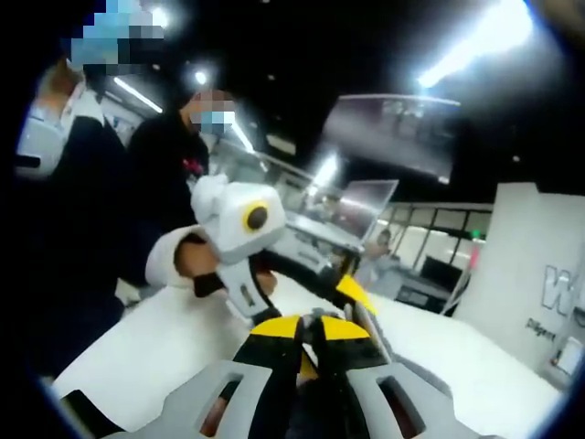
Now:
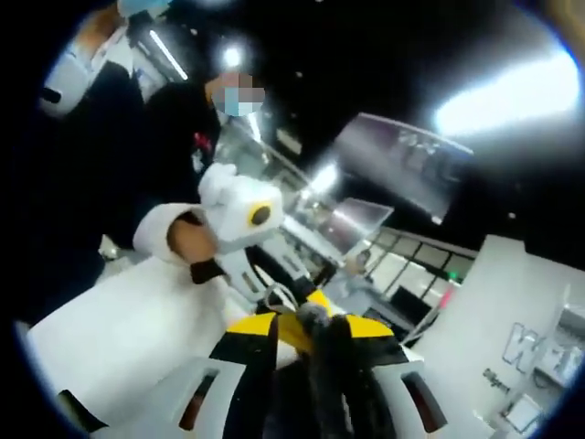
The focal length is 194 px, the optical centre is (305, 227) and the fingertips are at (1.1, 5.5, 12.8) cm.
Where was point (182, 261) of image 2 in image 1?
[191, 282]
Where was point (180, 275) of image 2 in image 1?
[193, 298]
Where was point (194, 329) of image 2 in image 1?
[217, 352]
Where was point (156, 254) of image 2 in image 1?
[169, 283]
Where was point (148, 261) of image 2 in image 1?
[162, 291]
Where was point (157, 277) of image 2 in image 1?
[174, 305]
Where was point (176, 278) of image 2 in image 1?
[191, 302]
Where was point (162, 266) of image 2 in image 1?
[176, 293]
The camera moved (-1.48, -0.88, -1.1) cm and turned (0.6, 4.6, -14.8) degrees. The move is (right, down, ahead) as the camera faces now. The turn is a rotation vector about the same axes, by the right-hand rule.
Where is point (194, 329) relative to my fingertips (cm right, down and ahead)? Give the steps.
In image 1: (217, 352)
Lens distortion: significant, but it mostly cancels in the depth
Corrected for the turn = (217, 352) rotated by (-0.6, -4.6, 14.8) degrees = (165, 331)
Shift in x = 165 - 194 = -29 px
Pixels from centre = 165 - 305 = -140 px
Depth = (focal length * move right - pixels from centre * move ahead) / shift = (194 * (-1.48) - (-140) * (-1.1)) / (-29) = (-287.12 - 154) / (-29) = -441.12 / (-29) = 15.2 cm
Right of the camera: about -11.2 cm
Down from the camera: about 10.3 cm
From the fingertips = (right, down, depth) - fingertips = (-11.2, 10.3, 15.2) - (1.1, 5.5, 12.8) = (-12.3, 4.8, 2.4) cm
Between the fingers? no
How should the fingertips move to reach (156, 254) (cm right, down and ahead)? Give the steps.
In image 1: (169, 283)
Lens distortion: significant, but it mostly cancels in the depth
Corrected for the turn = (169, 283) rotated by (-0.6, -4.6, 14.8) degrees = (133, 248)
Shift in x = 133 - 156 = -23 px
Pixels from centre = 133 - 305 = -172 px
Depth = (focal length * move right - pixels from centre * move ahead) / shift = (194 * (-1.48) - (-172) * (-1.1)) / (-23) = (-287.12 - 189.2) / (-23) = -476.32 / (-23) = 20.7 cm
Right of the camera: about -20.4 cm
Down from the camera: about 3.8 cm
From the fingertips = (right, down, depth) - fingertips = (-20.4, 3.8, 20.7) - (1.1, 5.5, 12.8) = (-21.5, -1.7, 7.9) cm
Between the fingers? no
